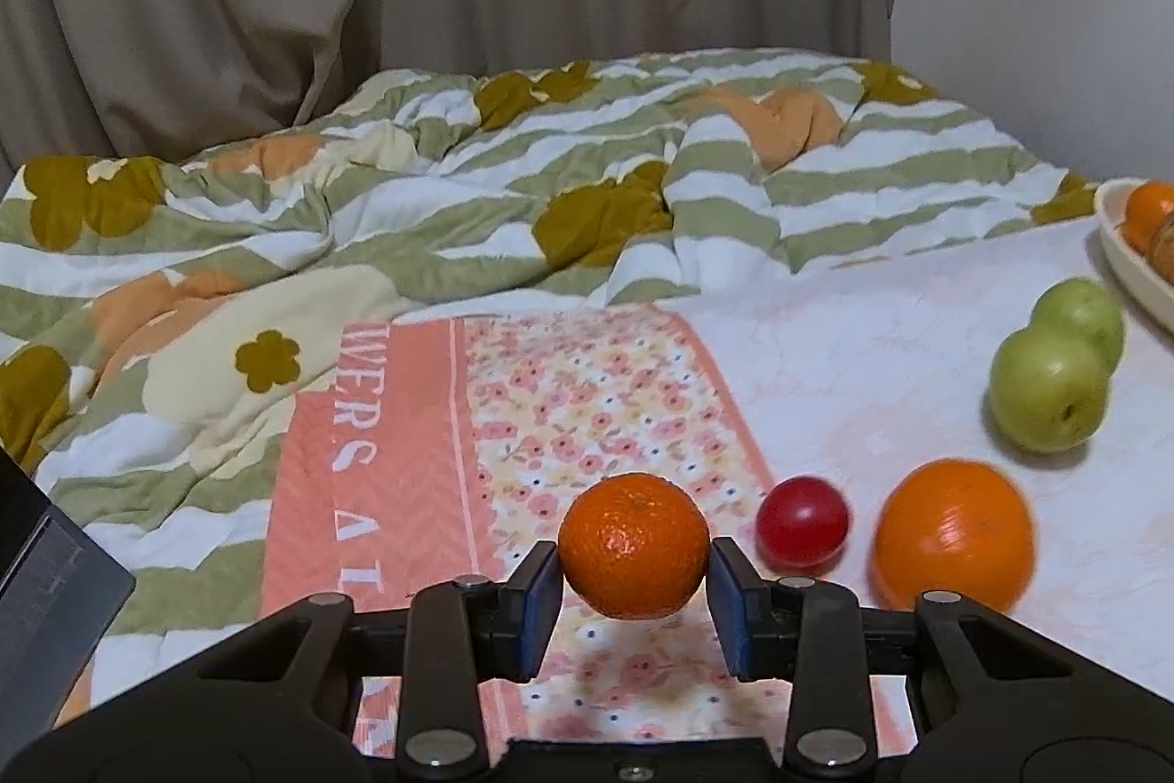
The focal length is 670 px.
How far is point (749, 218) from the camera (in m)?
0.662
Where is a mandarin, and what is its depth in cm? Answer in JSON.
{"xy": [634, 546], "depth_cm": 13.5}
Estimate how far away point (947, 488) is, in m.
0.193
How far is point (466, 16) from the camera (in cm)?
114.3
